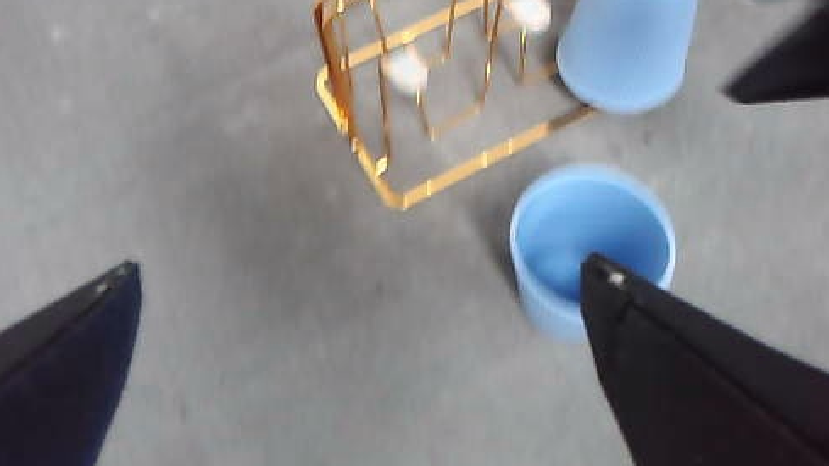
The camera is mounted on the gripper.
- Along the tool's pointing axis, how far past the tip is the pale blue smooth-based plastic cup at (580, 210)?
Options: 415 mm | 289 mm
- 289 mm
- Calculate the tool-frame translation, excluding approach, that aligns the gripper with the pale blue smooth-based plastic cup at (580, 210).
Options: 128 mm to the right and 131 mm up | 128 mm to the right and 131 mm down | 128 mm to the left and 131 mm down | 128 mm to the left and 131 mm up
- 128 mm to the right and 131 mm down
